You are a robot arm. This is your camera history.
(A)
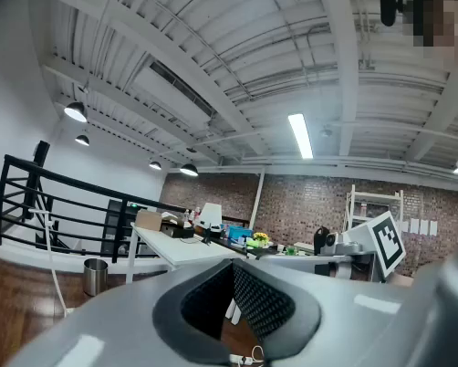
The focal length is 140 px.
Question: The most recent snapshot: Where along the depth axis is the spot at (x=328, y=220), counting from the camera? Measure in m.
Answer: Relative to the camera, the spot at (x=328, y=220) sits at a depth of 2.61 meters.

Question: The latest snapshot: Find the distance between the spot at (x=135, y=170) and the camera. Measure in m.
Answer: The depth of the spot at (x=135, y=170) is 5.78 meters.

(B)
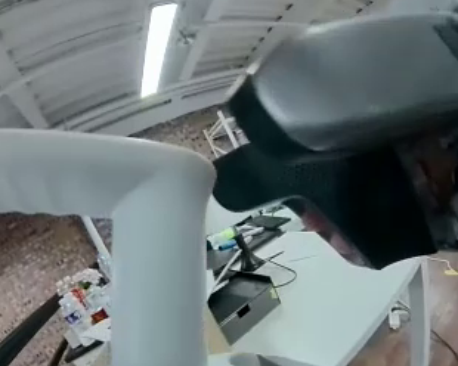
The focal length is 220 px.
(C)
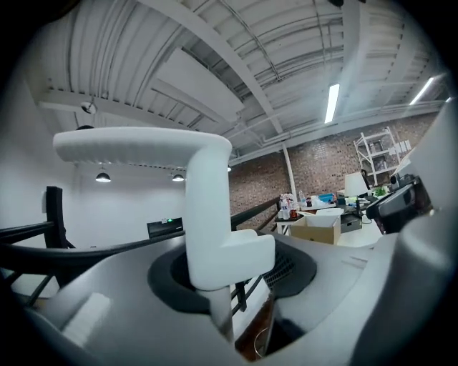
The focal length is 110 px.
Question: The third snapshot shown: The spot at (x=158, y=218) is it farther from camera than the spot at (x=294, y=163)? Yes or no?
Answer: Yes.

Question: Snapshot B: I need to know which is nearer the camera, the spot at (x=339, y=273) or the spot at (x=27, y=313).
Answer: In the comparison between the spot at (x=339, y=273) and the spot at (x=27, y=313), the closer to the camera is the spot at (x=339, y=273).

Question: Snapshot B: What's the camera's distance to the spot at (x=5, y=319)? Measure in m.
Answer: The picture puts the spot at (x=5, y=319) at a depth of 1.80 meters.

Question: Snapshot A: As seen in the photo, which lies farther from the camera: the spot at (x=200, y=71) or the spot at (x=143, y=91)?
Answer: Seen from the camera, of the spot at (x=200, y=71) and the spot at (x=143, y=91) the further one is the spot at (x=143, y=91).

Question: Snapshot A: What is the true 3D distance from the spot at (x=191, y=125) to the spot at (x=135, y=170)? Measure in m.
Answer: A straight line from the spot at (x=191, y=125) to the spot at (x=135, y=170) would be 4.63 meters long.

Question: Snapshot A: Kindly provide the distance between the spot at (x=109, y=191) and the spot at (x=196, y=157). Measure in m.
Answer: The segment joining the spot at (x=109, y=191) and the spot at (x=196, y=157) has a length of 4.65 meters.

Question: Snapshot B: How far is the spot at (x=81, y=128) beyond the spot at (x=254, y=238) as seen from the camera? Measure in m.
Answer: The front-to-back separation from the spot at (x=254, y=238) back to the spot at (x=81, y=128) is 1.49 meters.

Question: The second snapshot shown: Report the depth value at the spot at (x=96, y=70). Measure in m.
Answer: The distance between the lens and the spot at (x=96, y=70) is 2.38 meters.

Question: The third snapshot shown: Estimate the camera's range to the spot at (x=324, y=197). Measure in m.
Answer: In camera coordinates, the spot at (x=324, y=197) has a depth of 1.32 meters.

